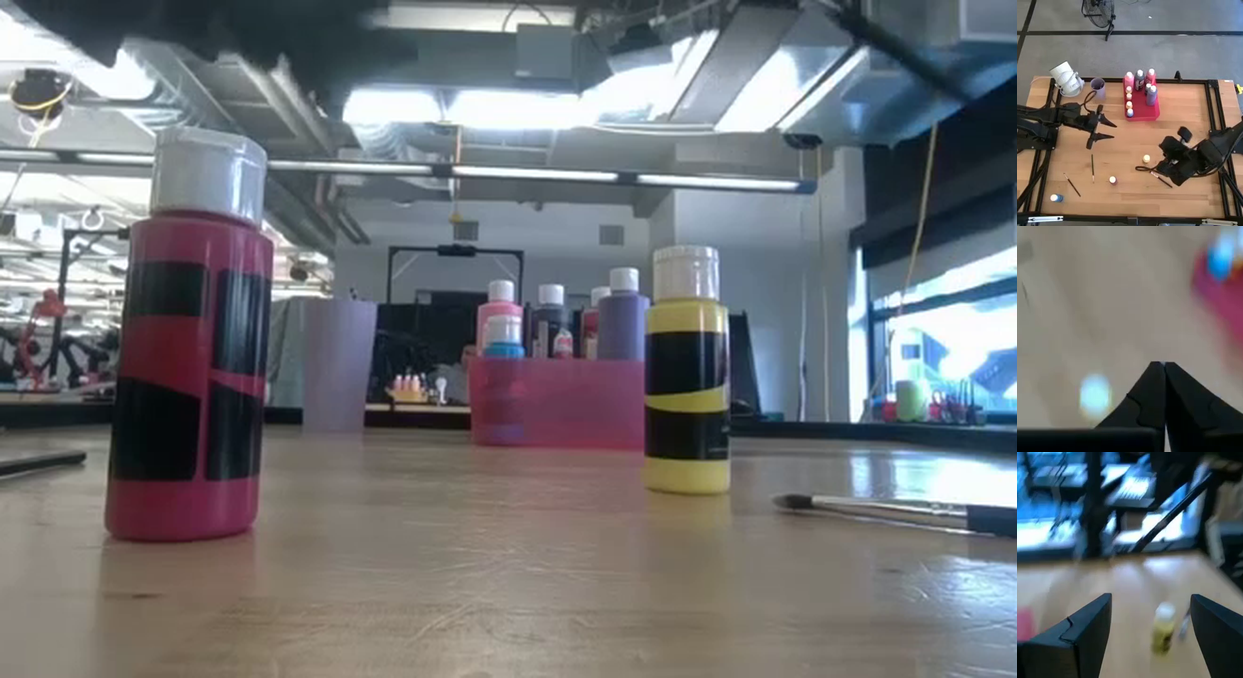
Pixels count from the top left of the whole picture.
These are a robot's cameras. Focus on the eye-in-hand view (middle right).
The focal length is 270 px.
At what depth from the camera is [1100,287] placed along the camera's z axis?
409mm

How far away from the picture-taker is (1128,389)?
355 millimetres

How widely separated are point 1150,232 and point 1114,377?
26.3 centimetres

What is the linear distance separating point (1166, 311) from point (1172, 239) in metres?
0.142

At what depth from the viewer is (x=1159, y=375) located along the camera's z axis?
0.091 metres

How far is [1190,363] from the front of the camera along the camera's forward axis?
375 millimetres

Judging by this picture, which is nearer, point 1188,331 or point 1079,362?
point 1079,362

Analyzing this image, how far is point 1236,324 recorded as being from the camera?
0.403 m

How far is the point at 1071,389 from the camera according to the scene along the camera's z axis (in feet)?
1.146

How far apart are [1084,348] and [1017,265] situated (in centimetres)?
17.1

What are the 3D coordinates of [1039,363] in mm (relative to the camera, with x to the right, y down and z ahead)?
(-118, 31, 359)

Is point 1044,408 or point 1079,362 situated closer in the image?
point 1044,408

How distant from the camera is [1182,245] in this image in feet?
1.489

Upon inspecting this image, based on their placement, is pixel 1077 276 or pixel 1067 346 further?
pixel 1077 276

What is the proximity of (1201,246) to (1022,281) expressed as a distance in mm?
300

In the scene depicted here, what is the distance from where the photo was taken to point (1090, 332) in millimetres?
381

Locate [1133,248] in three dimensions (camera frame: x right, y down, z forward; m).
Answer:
(0.006, -0.150, 0.442)

